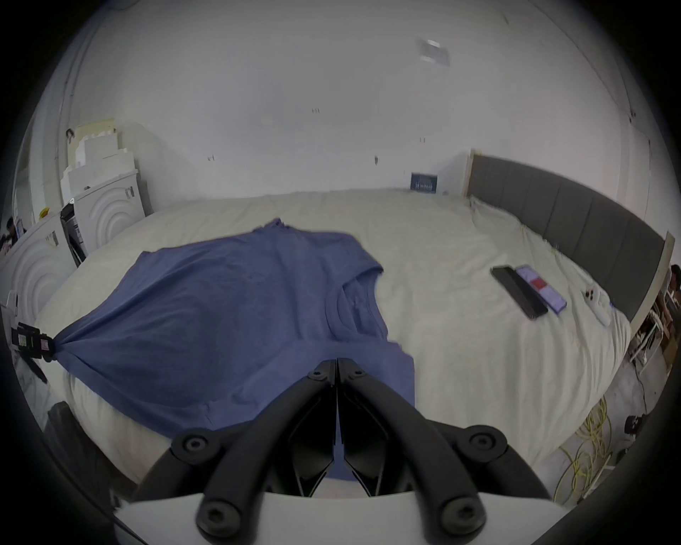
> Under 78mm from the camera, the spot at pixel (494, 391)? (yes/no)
no
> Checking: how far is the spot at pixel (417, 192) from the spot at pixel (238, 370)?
1121mm
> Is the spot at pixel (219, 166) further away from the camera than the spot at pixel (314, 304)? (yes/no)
yes
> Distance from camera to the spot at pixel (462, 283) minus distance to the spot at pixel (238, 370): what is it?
144mm
